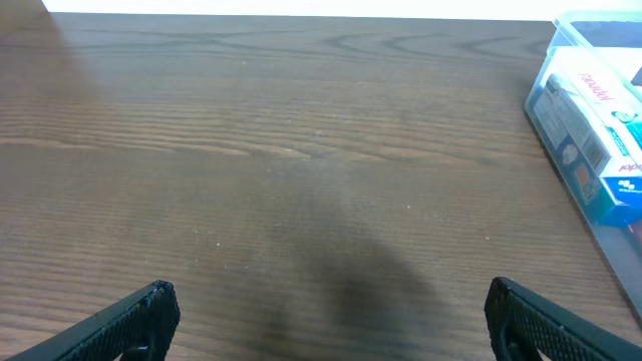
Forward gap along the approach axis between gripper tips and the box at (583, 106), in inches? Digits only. 8.0
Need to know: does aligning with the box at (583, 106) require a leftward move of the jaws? No.
